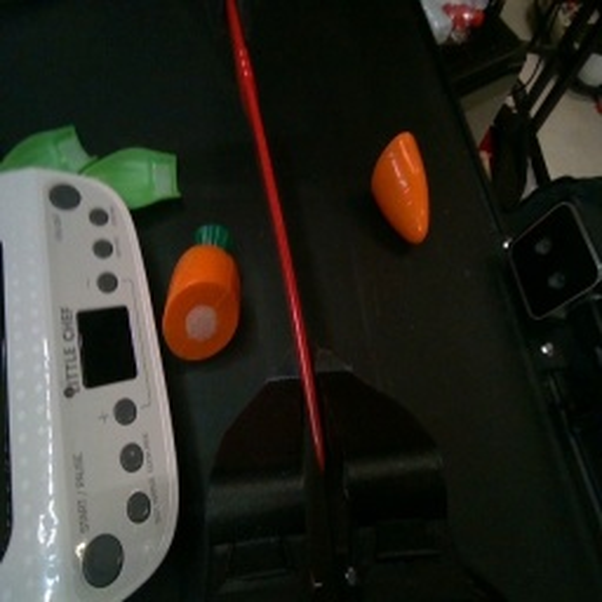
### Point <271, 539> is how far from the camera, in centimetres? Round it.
Roughly 7cm from the viewpoint.

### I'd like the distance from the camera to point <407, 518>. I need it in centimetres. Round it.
The camera is 7cm from point <407, 518>.

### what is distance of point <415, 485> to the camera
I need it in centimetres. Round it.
It's 7cm away.

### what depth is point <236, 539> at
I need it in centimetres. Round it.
7cm.

